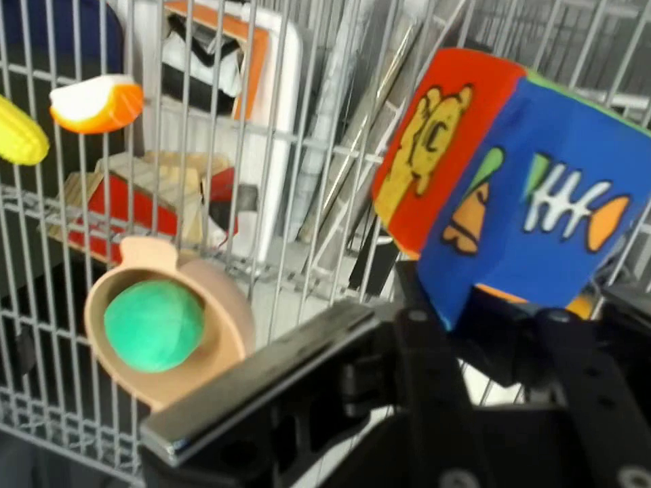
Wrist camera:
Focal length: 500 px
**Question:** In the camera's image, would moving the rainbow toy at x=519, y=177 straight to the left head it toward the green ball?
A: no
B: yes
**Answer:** B

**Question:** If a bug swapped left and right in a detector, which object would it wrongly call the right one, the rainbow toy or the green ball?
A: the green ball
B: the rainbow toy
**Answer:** A

